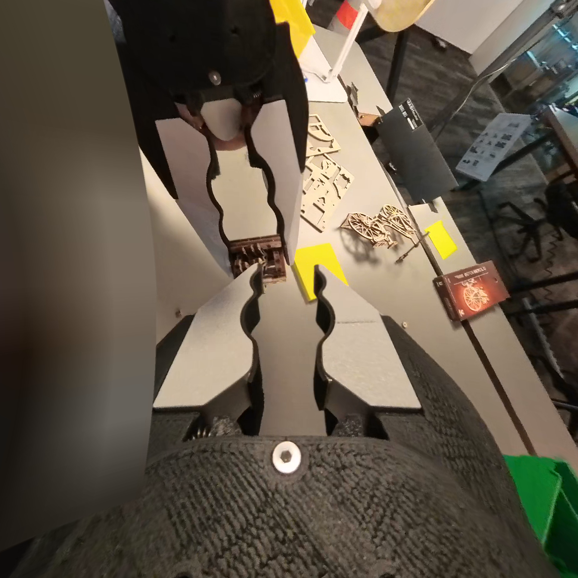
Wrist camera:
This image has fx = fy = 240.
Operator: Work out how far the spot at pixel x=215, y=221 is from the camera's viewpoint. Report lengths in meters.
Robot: 0.154 meters
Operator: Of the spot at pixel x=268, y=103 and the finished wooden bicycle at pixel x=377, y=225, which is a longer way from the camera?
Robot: the finished wooden bicycle at pixel x=377, y=225
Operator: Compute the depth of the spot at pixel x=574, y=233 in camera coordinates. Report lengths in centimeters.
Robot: 200.3 centimeters
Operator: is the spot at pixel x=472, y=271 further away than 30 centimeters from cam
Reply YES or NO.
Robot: YES
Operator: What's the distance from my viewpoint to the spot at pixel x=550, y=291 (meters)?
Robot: 2.395 meters
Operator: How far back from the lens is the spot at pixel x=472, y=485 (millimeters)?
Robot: 49 millimeters
